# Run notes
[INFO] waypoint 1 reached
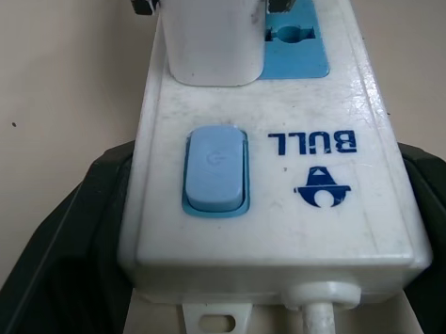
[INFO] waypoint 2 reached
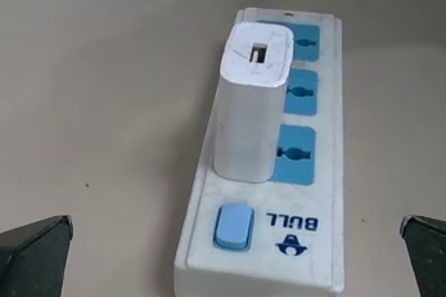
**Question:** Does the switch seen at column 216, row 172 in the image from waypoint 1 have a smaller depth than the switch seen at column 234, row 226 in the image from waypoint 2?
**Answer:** yes

